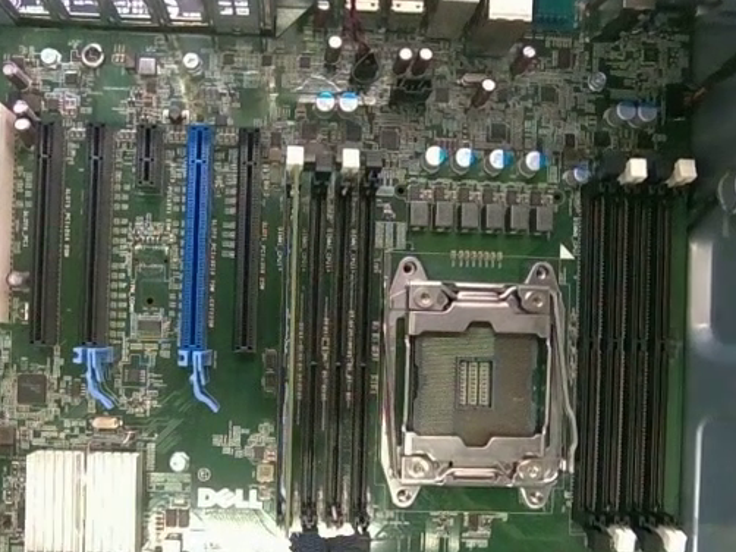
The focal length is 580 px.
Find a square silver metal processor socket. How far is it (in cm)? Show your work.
Location: (477, 408)
Edges: (476, 486), (481, 284)
Size in the image = sqrt((481 - 476)**2 + (486 - 284)**2) = 202 px
True size ~ 8.4 cm
Depth = focal length * true size / size in the image = 580 * 8.4 / 202 = 24.1 cm
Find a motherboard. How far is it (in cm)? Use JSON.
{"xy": [274, 288], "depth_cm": 24.2}
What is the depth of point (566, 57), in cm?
24.6
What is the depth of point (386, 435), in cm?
24.1
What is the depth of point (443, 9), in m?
0.223
